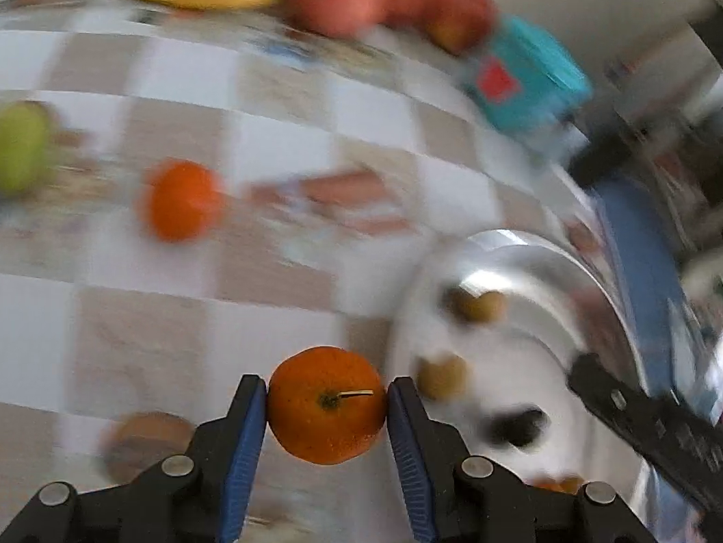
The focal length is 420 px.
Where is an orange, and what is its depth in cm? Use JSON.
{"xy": [327, 398], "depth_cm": 11.1}
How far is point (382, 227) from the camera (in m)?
0.251
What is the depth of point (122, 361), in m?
0.173
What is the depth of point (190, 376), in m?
0.182
